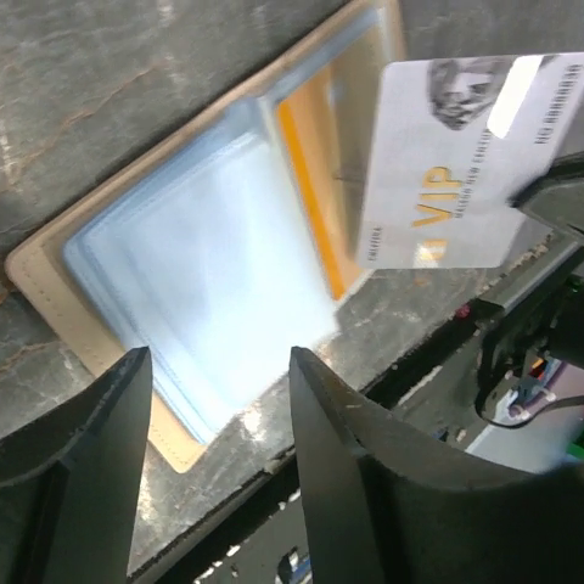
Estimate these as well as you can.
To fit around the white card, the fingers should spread 2.2 inches.
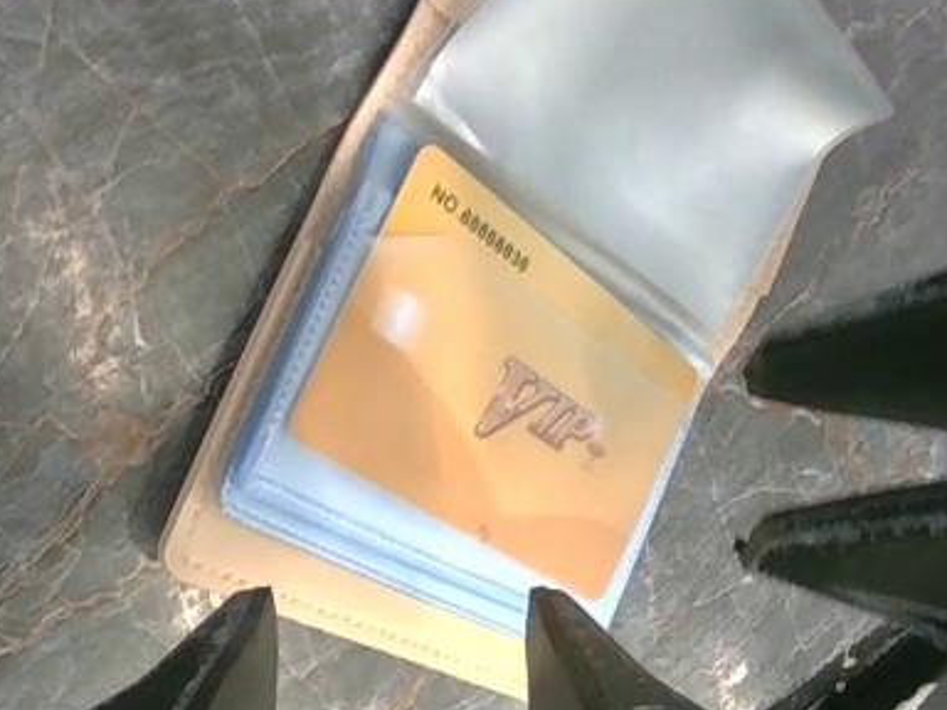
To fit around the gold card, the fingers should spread 2.1 inches.
